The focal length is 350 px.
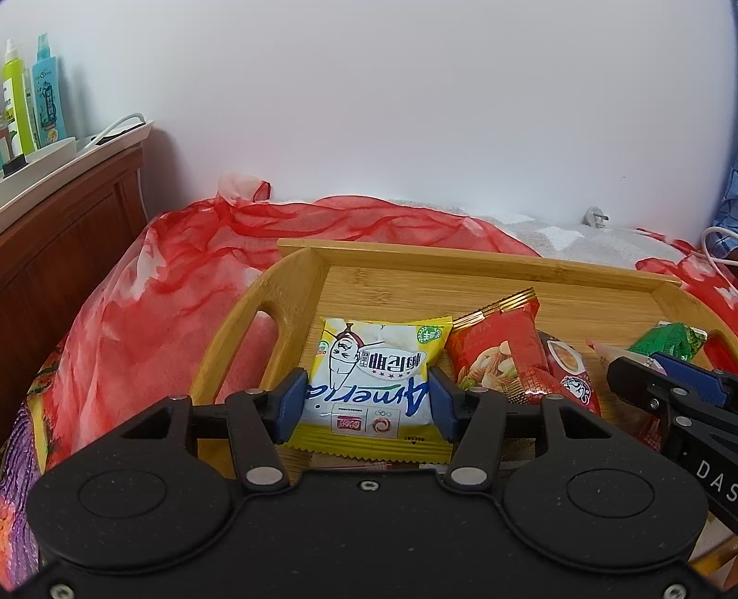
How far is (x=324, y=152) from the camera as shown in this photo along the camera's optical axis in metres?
0.415

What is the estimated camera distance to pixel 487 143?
1.291 ft

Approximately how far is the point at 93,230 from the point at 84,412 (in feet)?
0.729

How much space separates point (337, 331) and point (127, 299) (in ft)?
0.675

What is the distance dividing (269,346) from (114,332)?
13.3 centimetres

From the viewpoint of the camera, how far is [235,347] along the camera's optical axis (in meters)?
0.160

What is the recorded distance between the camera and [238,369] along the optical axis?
17.5cm

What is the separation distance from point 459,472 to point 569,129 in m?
0.470

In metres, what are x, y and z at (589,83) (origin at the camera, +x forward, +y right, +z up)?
(0.319, 0.287, 0.278)

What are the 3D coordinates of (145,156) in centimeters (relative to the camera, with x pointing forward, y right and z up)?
(40.6, -32.9, 20.8)

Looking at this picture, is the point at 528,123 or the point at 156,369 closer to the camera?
the point at 156,369

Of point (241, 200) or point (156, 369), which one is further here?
point (241, 200)

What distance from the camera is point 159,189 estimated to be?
0.441 metres

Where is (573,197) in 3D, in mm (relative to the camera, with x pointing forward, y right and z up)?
(426, 295, 146)

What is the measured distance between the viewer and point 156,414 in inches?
3.14

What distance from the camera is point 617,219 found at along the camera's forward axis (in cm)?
43.7

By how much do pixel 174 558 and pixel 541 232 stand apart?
1.329 feet

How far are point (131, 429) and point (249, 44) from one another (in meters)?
0.433

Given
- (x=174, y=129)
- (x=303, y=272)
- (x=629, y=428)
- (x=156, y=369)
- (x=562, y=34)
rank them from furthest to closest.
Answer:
(x=174, y=129) → (x=562, y=34) → (x=303, y=272) → (x=156, y=369) → (x=629, y=428)

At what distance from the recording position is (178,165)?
0.420 metres

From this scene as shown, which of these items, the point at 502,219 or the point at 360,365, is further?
the point at 502,219

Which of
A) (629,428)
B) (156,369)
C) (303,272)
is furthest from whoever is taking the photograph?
(303,272)

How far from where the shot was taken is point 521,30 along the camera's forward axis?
29.3cm
